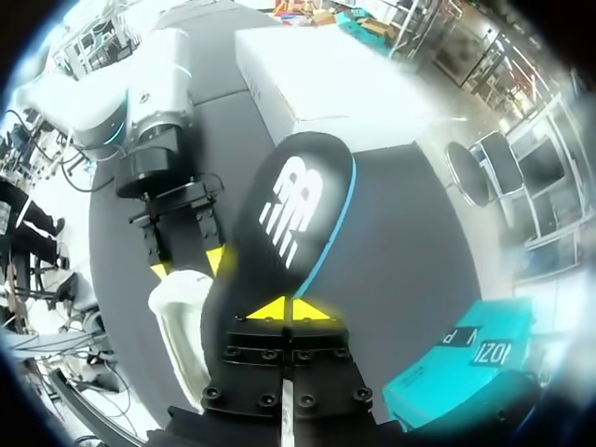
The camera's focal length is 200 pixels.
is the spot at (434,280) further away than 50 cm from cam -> no
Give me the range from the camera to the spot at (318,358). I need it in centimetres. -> Around 6.7 cm.
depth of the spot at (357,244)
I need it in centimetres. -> It's 26.9 cm away.
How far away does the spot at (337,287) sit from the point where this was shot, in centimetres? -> Approximately 25.0 cm.
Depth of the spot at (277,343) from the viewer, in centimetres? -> Its depth is about 7.3 cm.
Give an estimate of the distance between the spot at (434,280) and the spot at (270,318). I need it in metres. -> Approximately 0.317 m.
